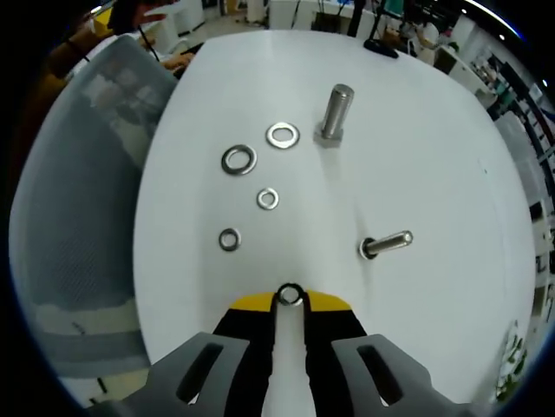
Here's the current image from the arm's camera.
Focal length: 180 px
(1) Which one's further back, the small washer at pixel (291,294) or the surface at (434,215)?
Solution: The surface at (434,215).
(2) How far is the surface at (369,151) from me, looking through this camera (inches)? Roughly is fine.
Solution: 7 in.
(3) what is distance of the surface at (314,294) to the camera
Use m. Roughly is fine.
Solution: 0.10 m.
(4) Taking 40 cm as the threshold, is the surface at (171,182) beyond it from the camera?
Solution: No.
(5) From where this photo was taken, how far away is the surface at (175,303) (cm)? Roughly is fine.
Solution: 13 cm.
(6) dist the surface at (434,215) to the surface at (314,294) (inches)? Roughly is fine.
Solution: 7 in.
